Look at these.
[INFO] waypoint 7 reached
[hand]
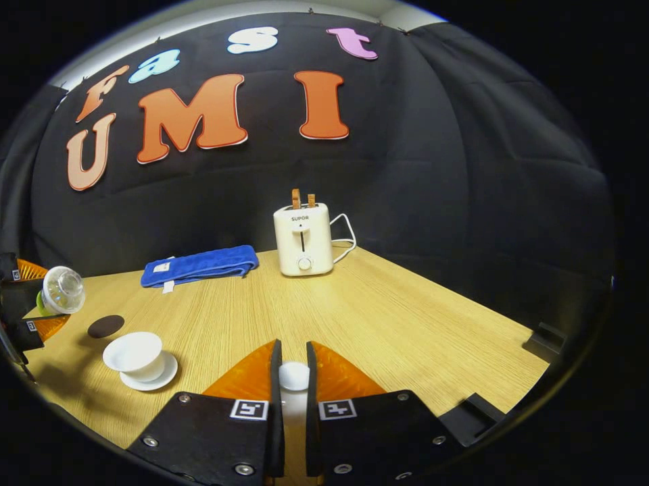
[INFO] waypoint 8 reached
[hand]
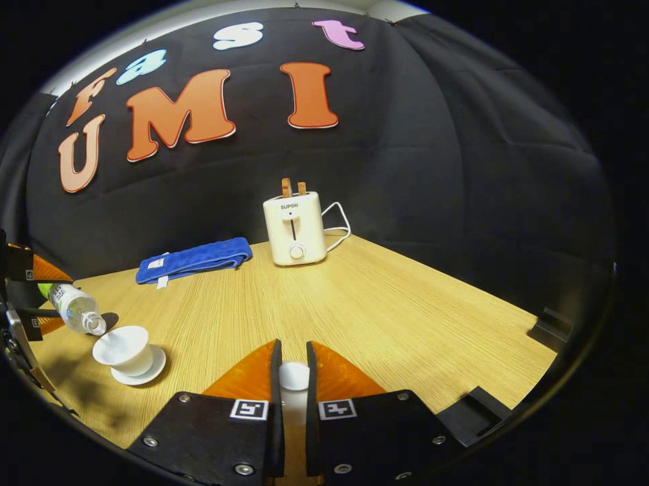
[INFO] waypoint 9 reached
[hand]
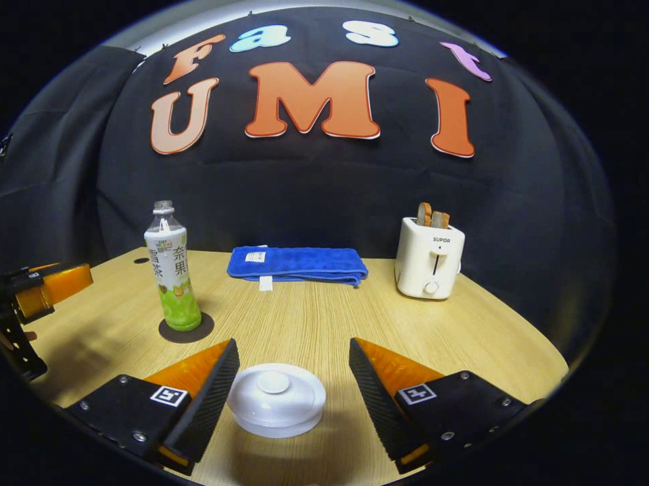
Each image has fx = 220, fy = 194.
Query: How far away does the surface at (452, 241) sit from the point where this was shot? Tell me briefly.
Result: Estimated at 38.0 cm.
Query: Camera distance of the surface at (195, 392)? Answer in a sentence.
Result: The camera is 6.2 cm from the surface at (195, 392).
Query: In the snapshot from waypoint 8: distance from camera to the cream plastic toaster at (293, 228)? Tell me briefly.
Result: 45.2 cm.
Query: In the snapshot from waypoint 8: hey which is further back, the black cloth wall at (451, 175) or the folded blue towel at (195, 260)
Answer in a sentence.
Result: The black cloth wall is deeper.
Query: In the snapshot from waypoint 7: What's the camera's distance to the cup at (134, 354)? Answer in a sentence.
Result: Its depth is about 13.0 cm.
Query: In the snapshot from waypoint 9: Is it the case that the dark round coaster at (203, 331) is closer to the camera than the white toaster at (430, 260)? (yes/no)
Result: Yes
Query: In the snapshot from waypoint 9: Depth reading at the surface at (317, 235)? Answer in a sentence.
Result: Its depth is about 65.5 cm.
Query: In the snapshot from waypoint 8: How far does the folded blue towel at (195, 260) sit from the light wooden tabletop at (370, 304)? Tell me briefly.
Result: About 48.1 cm.
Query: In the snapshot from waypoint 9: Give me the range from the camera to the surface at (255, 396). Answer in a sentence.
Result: It's roughly 11.9 cm from the lens.
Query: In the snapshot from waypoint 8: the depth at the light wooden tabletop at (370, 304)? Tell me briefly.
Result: Roughly 29.1 cm from the viewpoint.
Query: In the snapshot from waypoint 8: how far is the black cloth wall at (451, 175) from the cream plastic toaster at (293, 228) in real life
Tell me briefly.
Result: ~57.9 cm
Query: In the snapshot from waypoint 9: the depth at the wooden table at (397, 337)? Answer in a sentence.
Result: I'd say 29.5 cm.
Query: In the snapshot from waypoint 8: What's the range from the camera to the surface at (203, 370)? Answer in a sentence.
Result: Its depth is about 16.7 cm.
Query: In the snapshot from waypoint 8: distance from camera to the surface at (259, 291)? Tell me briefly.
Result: 37.4 cm or so.
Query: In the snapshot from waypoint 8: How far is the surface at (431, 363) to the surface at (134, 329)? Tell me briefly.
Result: 31.5 cm
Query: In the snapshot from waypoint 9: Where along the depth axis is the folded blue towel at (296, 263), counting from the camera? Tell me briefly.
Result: Roughly 55.1 cm.
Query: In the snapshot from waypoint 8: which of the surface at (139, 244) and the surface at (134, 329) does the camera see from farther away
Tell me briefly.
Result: The surface at (139, 244), by depth.
